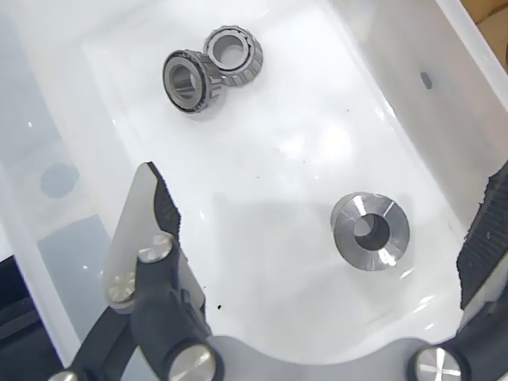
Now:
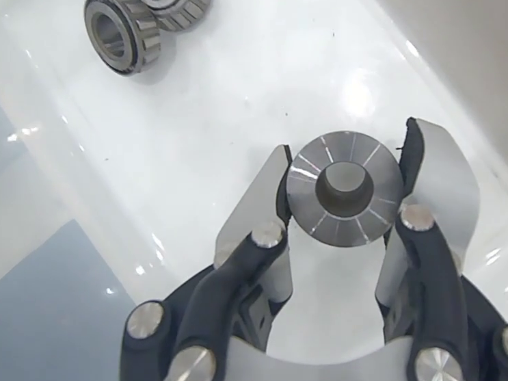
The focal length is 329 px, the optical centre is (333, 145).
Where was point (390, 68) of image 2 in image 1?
[385, 140]
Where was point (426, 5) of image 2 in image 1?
[417, 105]
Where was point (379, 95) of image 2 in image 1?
[375, 158]
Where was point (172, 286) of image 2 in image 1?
hidden
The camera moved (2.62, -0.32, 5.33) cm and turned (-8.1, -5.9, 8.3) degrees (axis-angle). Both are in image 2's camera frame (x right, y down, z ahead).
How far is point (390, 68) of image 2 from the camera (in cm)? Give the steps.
Match in image 1: (385, 140)
Lens distortion: small
Without the rotation = (385, 140) rotated by (8.1, 5.9, -8.3) degrees = (417, 82)
Disparity in x = 417 - 390 = 27 px
Pixels from centre = 417 - 333 = 84 px
Depth = (focal length * move right - pixels from centre * move ahead) / disparity = (329 * 2.62 - 84 * 5.33) / 27 = (861.98 - 447.72) / 27 = 414.26 / 27 = 15.3 cm
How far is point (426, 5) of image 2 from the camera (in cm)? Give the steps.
Match in image 1: (417, 105)
Lens distortion: small
Without the rotation = (417, 105) rotated by (8.1, 5.9, -8.3) degrees = (447, 39)
Disparity in y = 39 - 5 = 34 px
Pixels from centre = 39 - 145 = -106 px
Depth = (focal length * move down - pixels from centre * move ahead) / disparity = (329 * (-0.32) - (-106) * 5.33) / 34 = (-105.28 - (-564.98)) / 34 = 459.7 / 34 = 13.5 cm
